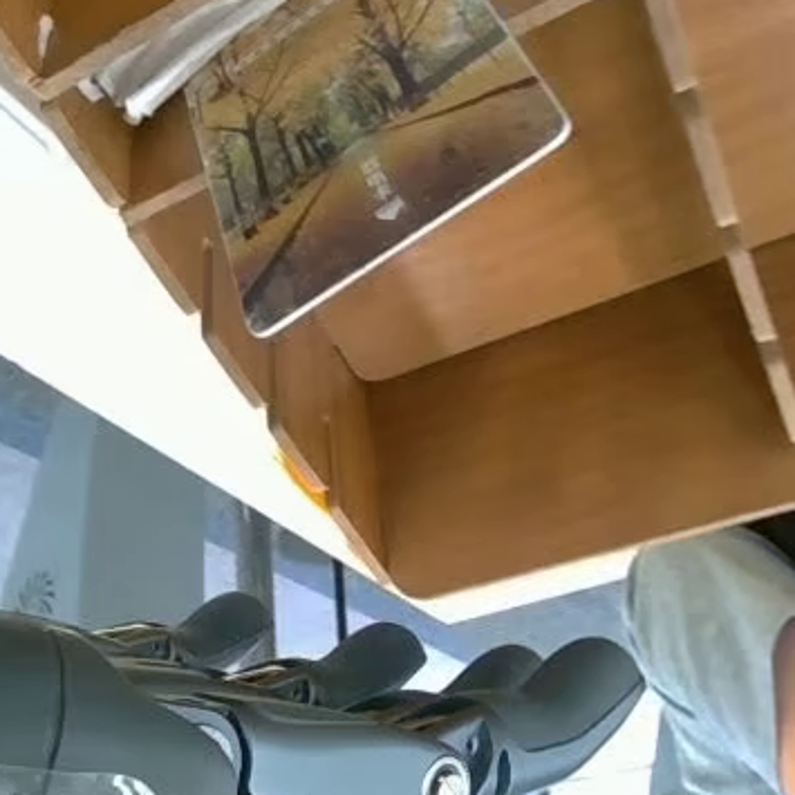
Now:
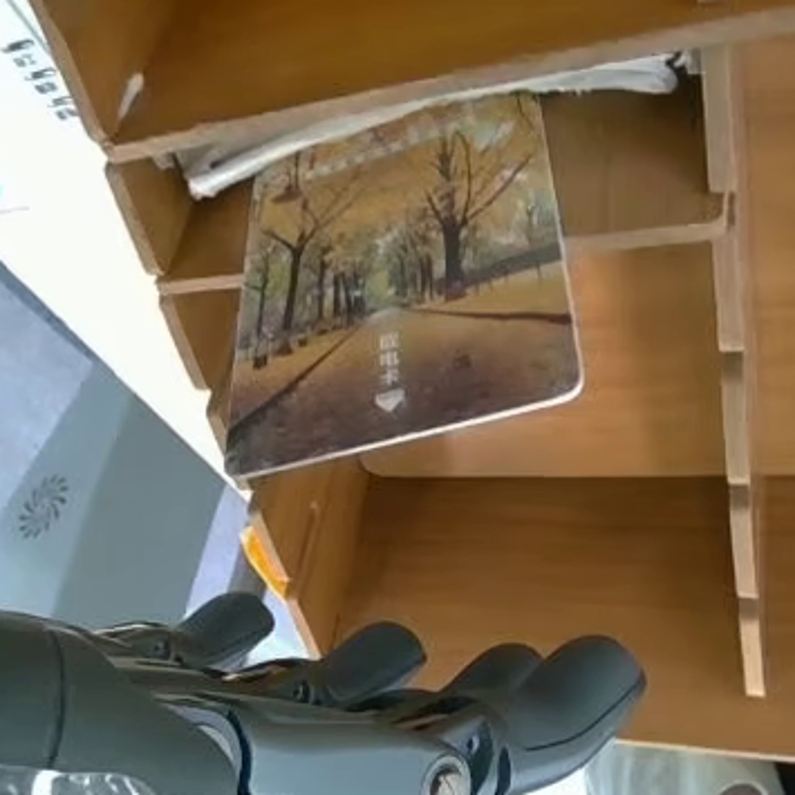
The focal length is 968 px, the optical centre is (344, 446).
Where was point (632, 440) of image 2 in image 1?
[606, 257]
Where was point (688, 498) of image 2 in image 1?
[676, 297]
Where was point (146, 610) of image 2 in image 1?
hidden
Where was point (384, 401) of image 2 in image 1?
[385, 214]
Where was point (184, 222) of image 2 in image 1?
[129, 152]
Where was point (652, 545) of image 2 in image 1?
[656, 351]
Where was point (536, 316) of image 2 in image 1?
[502, 90]
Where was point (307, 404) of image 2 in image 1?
[311, 245]
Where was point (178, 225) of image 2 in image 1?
[123, 155]
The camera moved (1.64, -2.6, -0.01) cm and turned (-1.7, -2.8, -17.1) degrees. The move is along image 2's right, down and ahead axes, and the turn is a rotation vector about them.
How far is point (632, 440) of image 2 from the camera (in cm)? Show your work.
In image 1: (606, 257)
Lens distortion: small
Corrected for the turn = (606, 257) rotated by (1.7, 2.8, 17.1) degrees = (708, 319)
Parallax in y = 319 - 440 = -121 px
Pixels from centre = 319 - 446 = -127 px
Depth = (focal length · move down - pixels from centre · move ahead) / parallax = (968 · (-2.6) - (-127) · (-0.01)) / (-121) = (-2516.8 - 1.27) / (-121) = -2518.07 / (-121) = 20.8 cm
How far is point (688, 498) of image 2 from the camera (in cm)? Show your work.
In image 1: (676, 297)
Lens distortion: small
Corrected for the turn = (676, 297) rotated by (1.7, 2.8, 17.1) degrees = (765, 379)
Parallax in y = 379 - 498 = -119 px
Pixels from centre = 379 - 446 = -67 px
Depth = (focal length · move down - pixels from centre · move ahead) / parallax = (968 · (-2.6) - (-67) · (-0.01)) / (-119) = (-2516.8 - 0.67) / (-119) = -2517.47 / (-119) = 21.2 cm
